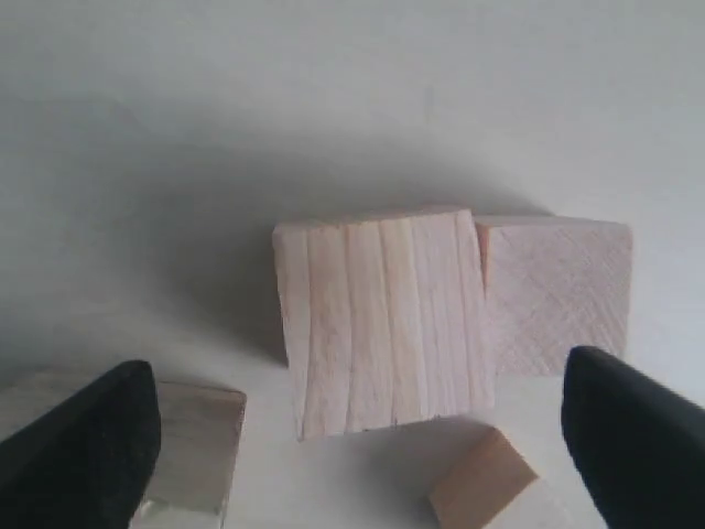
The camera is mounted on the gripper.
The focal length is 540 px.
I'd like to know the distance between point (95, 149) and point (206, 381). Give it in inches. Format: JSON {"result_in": 3.8}
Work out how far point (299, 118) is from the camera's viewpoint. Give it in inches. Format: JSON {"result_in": 8.1}
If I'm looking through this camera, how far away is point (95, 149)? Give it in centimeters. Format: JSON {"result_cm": 20.0}
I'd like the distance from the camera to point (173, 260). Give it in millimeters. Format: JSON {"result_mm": 206}
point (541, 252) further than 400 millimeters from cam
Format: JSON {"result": false}
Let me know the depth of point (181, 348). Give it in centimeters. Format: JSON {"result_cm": 21.0}
